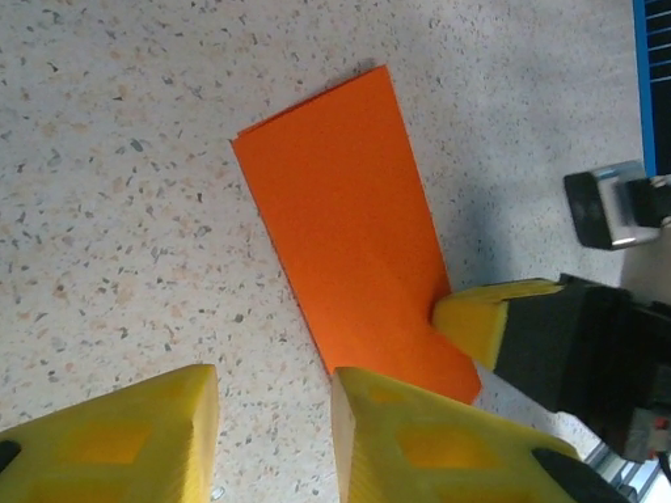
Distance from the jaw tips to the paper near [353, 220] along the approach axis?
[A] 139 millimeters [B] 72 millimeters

A

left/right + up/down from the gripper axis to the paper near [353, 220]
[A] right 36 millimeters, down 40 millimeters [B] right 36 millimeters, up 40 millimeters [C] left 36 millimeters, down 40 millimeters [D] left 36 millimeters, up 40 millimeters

A

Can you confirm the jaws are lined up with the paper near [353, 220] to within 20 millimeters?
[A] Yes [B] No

B

